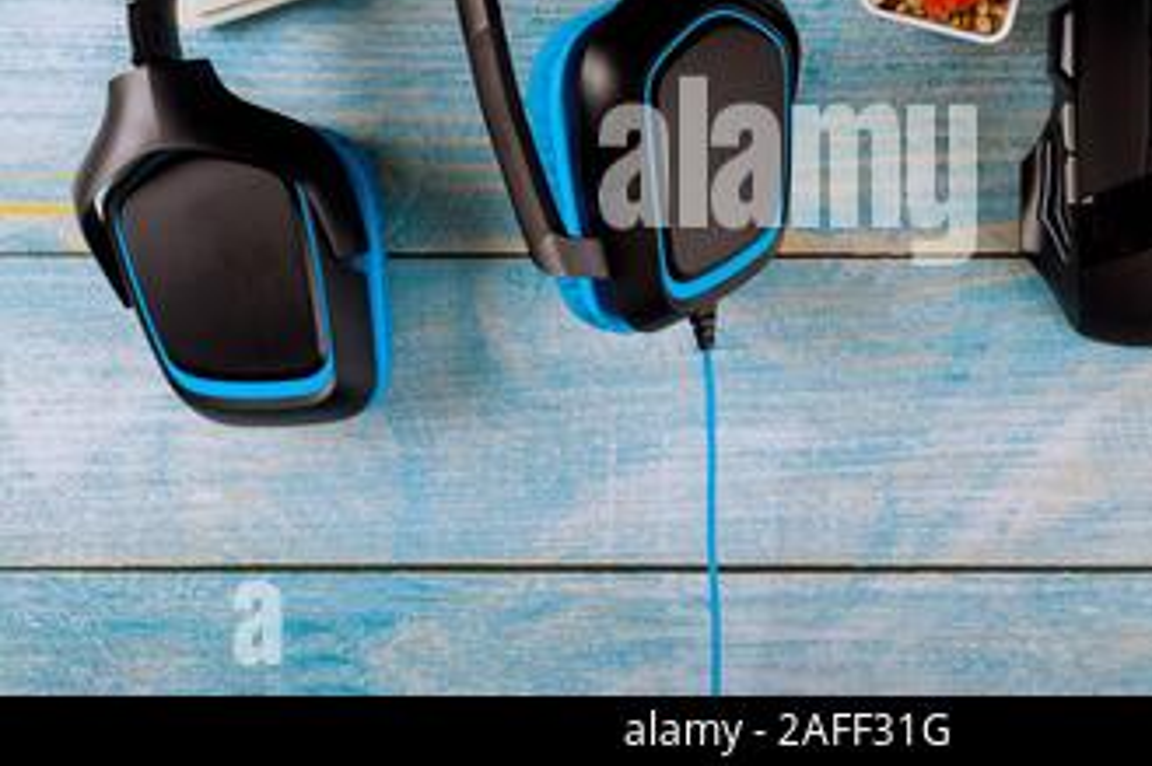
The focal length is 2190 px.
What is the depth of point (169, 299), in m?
0.70
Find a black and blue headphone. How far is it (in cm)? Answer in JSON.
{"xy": [306, 197], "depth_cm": 70.0}
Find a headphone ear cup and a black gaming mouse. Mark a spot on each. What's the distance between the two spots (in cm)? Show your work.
Headphone ear cup: pixel (561, 152), depth ≈ 67.2 cm
Black gaming mouse: pixel (1146, 155), depth ≈ 69.6 cm
Gap across the image ≈ 18.4 cm
Depth gap = 69.6 - 67.2 = 2.4 cm
Straight-line distance = √(gap across the image² + depth gap²) = √(18.4² + 2.4²) = 18.6 cm
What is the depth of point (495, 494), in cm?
76.3
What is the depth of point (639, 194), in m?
0.67
